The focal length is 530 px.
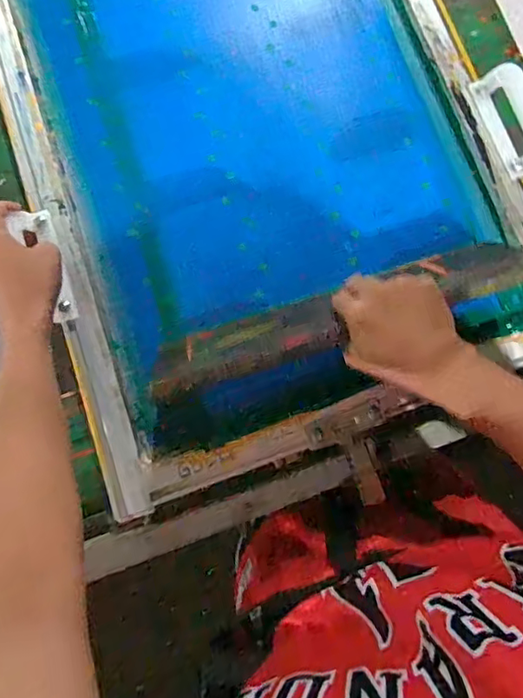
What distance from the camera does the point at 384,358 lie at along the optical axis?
0.44m

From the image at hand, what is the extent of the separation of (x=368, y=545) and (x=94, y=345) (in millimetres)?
336

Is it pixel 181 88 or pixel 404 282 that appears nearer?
pixel 404 282

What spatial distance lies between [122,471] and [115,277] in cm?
20.2

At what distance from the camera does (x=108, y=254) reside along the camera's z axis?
1.935ft

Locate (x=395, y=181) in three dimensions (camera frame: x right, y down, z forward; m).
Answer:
(0.158, -0.198, 0.591)

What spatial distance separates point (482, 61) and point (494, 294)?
0.29 m

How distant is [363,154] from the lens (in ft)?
1.95

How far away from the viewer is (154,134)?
23.69 inches

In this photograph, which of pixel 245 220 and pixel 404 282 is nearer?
pixel 404 282

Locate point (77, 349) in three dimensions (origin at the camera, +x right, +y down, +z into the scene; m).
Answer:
(-0.190, -0.005, 0.565)

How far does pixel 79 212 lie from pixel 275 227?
221 mm

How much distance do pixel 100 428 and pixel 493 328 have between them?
0.42 meters

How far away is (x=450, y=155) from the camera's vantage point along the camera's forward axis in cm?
58.5

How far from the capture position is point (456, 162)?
1.918ft

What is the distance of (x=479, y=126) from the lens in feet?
1.86

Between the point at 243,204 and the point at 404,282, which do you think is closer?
the point at 404,282

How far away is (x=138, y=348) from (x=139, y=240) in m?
0.12

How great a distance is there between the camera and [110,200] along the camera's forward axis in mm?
592

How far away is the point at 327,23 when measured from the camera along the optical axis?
0.60 m

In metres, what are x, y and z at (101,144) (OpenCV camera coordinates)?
(-0.188, -0.242, 0.595)
